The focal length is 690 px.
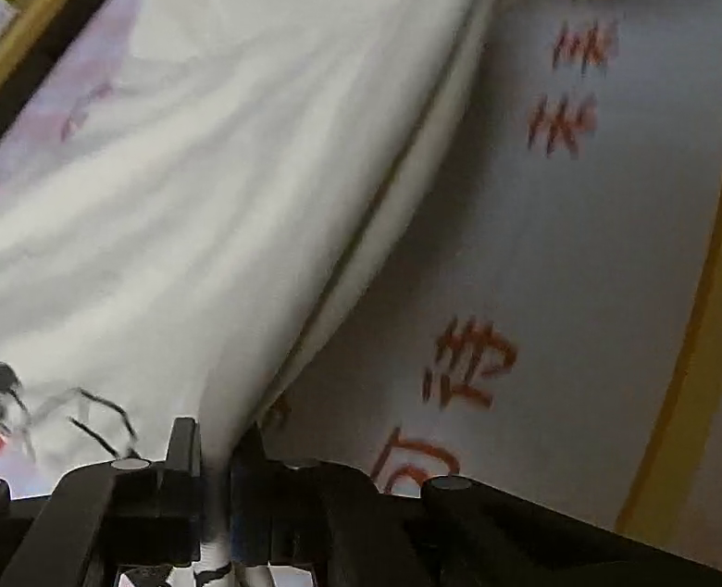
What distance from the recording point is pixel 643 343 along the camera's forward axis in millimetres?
171

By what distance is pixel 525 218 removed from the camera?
20.7cm

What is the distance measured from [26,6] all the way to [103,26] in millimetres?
114

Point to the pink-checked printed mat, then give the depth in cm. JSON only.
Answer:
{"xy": [630, 183], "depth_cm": 19.4}

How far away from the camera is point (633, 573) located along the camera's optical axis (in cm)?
7.3

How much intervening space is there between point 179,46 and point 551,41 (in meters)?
0.181

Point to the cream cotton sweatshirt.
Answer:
(217, 162)

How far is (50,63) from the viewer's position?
21.95 inches

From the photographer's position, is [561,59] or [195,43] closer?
[561,59]

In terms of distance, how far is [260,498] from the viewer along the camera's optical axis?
10.1 centimetres

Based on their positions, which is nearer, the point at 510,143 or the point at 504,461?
the point at 504,461

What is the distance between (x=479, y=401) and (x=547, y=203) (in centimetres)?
6.4

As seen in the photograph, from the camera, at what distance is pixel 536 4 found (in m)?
0.252

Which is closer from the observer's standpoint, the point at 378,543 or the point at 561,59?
the point at 378,543

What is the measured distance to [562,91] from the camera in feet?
0.731

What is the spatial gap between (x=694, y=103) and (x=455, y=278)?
0.096 metres

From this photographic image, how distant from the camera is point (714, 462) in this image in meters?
0.149

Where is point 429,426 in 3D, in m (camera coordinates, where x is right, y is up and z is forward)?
(0.020, -0.037, 0.192)

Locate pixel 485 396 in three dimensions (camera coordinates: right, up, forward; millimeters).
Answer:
(35, -28, 188)
